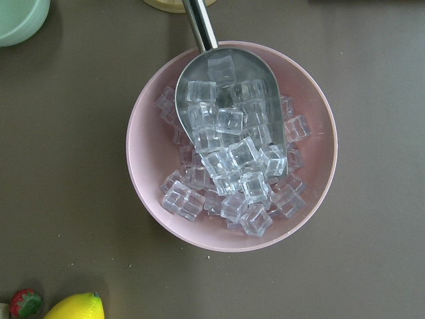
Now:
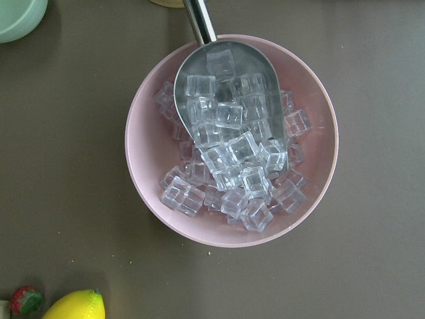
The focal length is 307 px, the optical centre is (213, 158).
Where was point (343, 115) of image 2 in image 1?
[342, 120]
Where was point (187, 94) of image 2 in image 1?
[188, 99]
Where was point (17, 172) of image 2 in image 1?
[17, 175]
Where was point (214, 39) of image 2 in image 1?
[215, 46]
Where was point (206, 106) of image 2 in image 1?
[207, 111]
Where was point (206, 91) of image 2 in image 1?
[206, 96]
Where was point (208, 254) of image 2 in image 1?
[207, 258]
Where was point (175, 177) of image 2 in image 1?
[176, 182]
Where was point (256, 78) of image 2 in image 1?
[257, 84]
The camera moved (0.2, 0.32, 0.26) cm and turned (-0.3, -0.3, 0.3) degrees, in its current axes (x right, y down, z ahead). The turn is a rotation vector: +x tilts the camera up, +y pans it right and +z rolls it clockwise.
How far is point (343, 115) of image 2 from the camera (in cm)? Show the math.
Same point in image 1: (342, 120)
Lens distortion: small
Without the rotation = (342, 120) rotated by (0.3, 0.3, -0.3) degrees = (344, 118)
Parallax in y = 118 - 115 = 3 px, too small to triangulate
Depth ≈ 38.1 cm
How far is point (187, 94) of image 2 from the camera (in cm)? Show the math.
Same point in image 1: (188, 99)
Lens distortion: small
Without the rotation = (188, 99) rotated by (0.3, 0.3, -0.3) degrees = (189, 97)
Parallax in y = 97 - 94 = 3 px, too small to triangulate
Depth ≈ 29.5 cm
